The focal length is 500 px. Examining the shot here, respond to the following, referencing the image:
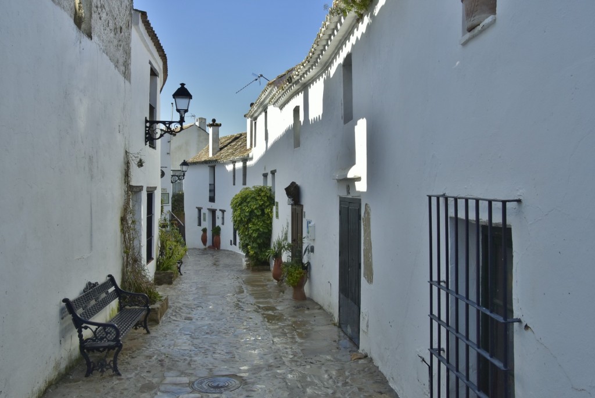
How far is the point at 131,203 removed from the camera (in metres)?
9.17

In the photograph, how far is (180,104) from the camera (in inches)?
399

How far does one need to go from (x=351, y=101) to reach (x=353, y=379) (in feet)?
14.1

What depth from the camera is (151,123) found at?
10852mm

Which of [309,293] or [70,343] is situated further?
[309,293]

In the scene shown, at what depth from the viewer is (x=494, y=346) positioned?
3662 millimetres

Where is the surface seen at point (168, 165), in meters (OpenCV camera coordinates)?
(-7.55, -1.98, 29.48)

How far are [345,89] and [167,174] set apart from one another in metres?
24.5

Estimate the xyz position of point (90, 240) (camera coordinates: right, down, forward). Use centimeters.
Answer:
(-278, 56, 677)

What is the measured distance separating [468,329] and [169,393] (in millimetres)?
3462

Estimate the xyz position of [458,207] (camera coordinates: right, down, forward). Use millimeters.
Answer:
(1240, 63, 3881)

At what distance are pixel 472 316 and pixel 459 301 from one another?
6.4 inches

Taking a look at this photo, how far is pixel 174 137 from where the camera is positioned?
110ft

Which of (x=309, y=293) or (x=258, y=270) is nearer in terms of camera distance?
(x=309, y=293)

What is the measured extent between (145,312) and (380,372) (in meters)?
3.84

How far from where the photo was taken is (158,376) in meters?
6.01

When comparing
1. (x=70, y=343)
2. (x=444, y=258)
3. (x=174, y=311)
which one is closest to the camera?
(x=444, y=258)

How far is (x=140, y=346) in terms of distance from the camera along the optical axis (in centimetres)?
719

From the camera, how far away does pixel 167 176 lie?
3209 cm

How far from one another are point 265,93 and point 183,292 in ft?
25.1

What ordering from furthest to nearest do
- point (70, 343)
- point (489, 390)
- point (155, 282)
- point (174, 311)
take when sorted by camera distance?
point (155, 282), point (174, 311), point (70, 343), point (489, 390)

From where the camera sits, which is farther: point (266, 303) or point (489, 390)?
point (266, 303)

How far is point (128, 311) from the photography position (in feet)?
25.1
